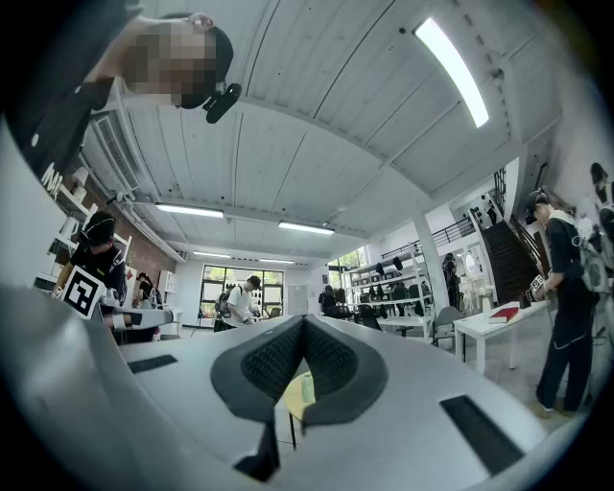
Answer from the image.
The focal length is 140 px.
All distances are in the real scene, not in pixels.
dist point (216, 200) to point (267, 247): 2.42 m
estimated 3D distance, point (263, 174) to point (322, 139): 0.97 m
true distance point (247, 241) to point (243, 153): 2.85 m
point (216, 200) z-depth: 2.41 m
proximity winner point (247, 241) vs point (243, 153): Point (243, 153)
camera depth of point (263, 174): 1.97 m
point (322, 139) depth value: 1.51 m
